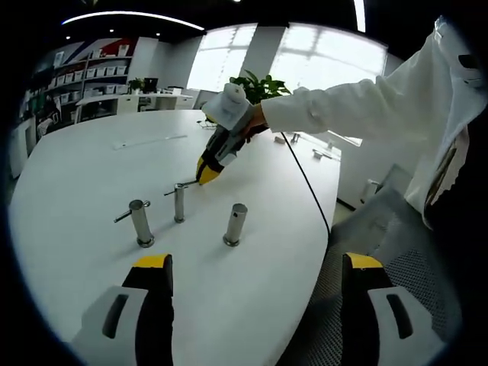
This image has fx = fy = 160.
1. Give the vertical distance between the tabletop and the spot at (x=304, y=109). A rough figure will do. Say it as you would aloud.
Twenty centimetres
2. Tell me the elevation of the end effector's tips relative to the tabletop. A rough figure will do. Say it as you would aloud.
Nine centimetres
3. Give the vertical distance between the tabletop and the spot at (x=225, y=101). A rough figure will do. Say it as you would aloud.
Eighteen centimetres
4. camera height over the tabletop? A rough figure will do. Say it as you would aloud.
Nineteen centimetres
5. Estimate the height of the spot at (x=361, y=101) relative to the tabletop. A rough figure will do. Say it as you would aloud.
Twenty-seven centimetres
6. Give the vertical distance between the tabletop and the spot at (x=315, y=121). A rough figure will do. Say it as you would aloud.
Nineteen centimetres
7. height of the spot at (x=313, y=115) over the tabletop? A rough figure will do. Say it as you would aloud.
Twenty centimetres
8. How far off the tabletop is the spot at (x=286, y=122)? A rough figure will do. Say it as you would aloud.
Seventeen centimetres
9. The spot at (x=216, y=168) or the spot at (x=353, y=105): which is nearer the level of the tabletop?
The spot at (x=216, y=168)
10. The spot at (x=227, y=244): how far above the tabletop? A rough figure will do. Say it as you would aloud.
Zero centimetres
